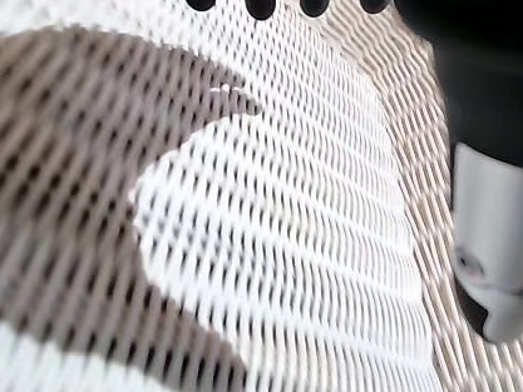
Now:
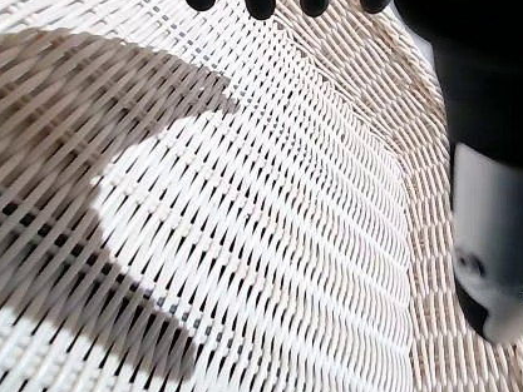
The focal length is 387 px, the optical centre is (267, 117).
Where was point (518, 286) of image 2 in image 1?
on the gripper
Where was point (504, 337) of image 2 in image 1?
on the gripper
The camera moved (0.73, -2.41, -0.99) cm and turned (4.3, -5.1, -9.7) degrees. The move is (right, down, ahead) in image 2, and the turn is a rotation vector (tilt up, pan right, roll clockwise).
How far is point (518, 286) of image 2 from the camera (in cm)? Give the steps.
Same point in image 1: it moves with the camera, so can't triangulate
Depth by eye ≈ 7.5 cm
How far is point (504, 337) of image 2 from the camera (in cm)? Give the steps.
Same point in image 1: it moves with the camera, so can't triangulate
Depth by eye ≈ 9.1 cm
